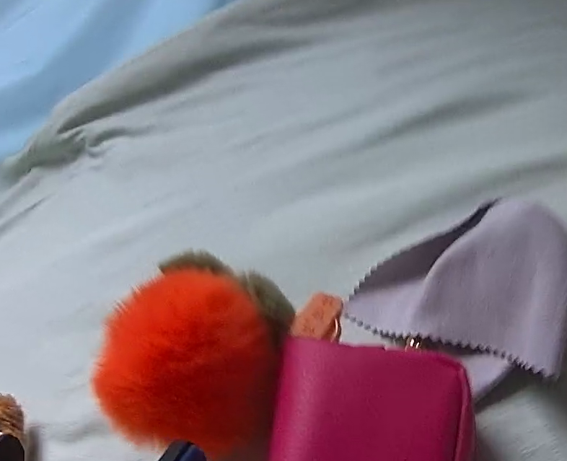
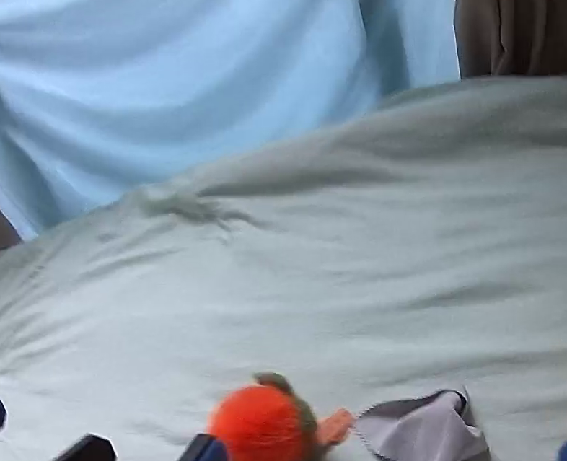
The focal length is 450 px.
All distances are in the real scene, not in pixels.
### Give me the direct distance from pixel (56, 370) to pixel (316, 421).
0.385 metres

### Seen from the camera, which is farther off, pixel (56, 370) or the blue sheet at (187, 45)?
The blue sheet at (187, 45)

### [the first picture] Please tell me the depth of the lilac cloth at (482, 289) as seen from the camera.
0.145 metres

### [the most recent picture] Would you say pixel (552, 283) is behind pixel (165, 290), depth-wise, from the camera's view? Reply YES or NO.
NO

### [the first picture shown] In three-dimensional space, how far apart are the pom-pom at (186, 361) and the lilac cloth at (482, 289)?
0.105 metres

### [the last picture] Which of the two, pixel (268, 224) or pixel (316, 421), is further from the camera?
Pixel (268, 224)

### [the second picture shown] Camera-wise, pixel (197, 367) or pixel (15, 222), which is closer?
Pixel (197, 367)

